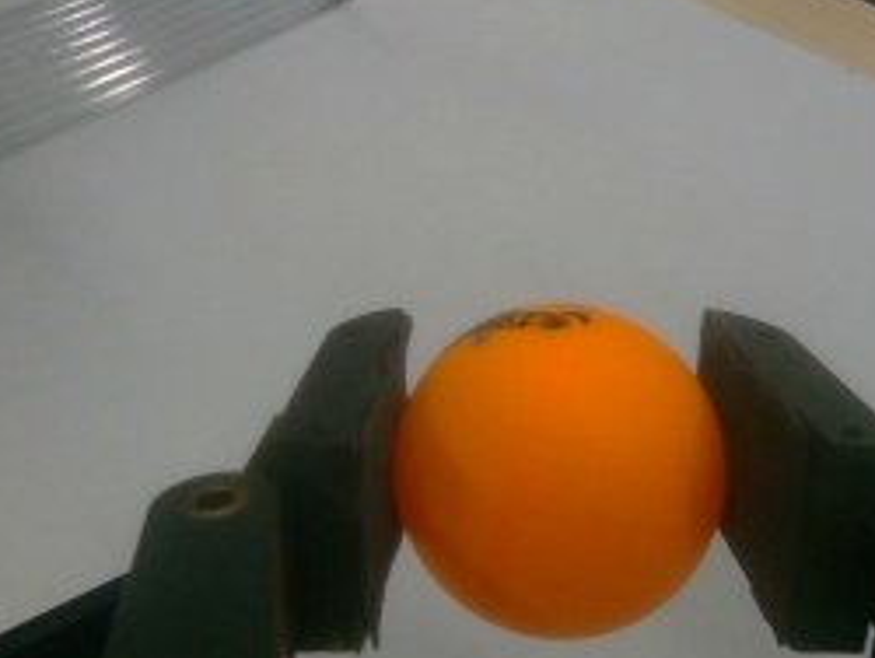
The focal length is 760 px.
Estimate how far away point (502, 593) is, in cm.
7.5
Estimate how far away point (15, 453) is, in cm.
20.0
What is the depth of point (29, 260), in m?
0.242
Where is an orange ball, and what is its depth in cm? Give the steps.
Pixel: (561, 442)
Opposite edges: (560, 306), (560, 635)
Size in pixels = 635 - 306 = 329 px
True size ~ 3.4 cm
Distance from the camera = focal length * true size / size in pixels = 760 * 3.4 / 329 = 7.9 cm
